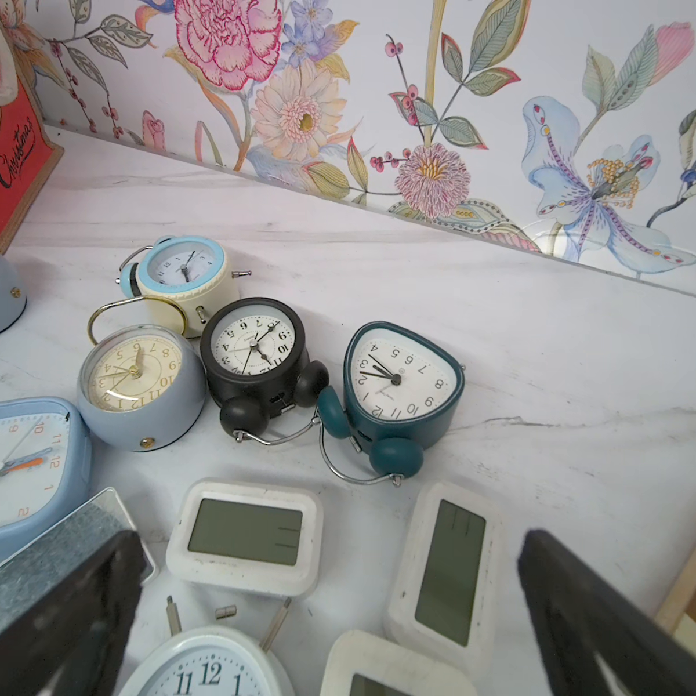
- Tell me the distance from the viewpoint to the teal clock at x=402, y=378.
- 27.5 cm
- Check whether the round blue alarm clock at x=0, y=477 sits less than 30 cm away from the jaw tips. (yes/no)
- yes
- fingertips—the black clock at x=263, y=375 distance?
- 19.5 cm
- Which way should the end effector shift to line up with the teal clock at x=402, y=378, left or right?
- right
